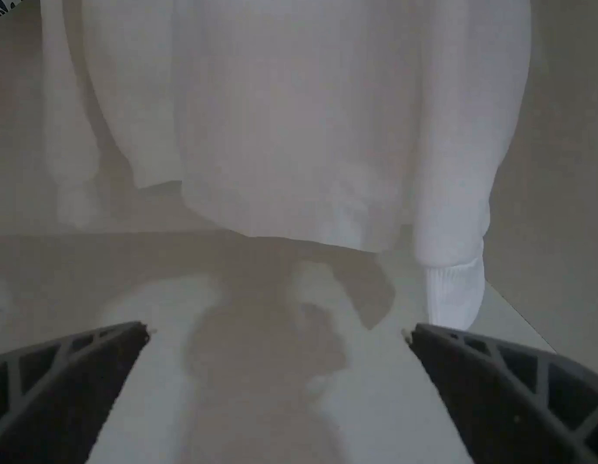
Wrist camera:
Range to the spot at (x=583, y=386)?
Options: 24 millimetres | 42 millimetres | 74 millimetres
74 millimetres
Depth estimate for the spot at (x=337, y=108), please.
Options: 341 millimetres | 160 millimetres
341 millimetres
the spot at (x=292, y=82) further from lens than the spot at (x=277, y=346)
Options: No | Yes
No
